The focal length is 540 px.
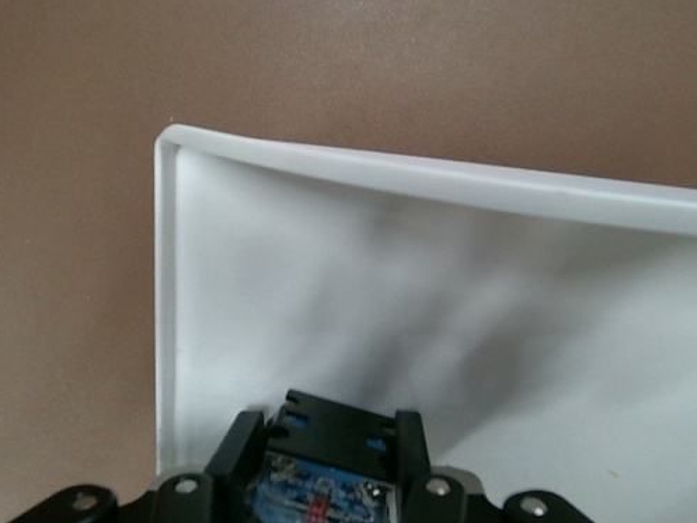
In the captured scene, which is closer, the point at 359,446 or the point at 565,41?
the point at 359,446

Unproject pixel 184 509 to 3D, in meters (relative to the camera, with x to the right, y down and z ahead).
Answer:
(-0.033, 0.050, 0.111)

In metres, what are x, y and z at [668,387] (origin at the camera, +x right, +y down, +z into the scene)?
(0.086, 0.034, 0.143)

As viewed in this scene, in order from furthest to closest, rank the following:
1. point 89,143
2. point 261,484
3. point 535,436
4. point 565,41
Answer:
point 89,143
point 565,41
point 535,436
point 261,484

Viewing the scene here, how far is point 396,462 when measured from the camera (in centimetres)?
13.6

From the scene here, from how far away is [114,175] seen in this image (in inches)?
9.01

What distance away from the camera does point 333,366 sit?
6.02 inches

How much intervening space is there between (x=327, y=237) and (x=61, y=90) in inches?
5.95

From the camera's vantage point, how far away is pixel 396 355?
15.1 cm

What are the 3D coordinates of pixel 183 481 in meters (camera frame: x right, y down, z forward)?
(-0.036, 0.048, 0.120)

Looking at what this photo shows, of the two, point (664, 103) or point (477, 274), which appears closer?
point (477, 274)

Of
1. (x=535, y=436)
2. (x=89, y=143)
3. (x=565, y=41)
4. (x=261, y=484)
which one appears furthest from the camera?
(x=89, y=143)

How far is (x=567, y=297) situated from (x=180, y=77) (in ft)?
0.546

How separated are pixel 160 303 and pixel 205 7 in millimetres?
126

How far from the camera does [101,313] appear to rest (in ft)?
0.813

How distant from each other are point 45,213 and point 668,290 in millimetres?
237

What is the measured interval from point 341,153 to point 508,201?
37 mm

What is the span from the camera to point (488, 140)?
0.685 feet

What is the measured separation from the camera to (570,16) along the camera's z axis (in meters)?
0.193

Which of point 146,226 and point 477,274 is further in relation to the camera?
point 146,226

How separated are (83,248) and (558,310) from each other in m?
0.198

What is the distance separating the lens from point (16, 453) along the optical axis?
0.274 meters

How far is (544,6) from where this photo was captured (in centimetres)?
19.3
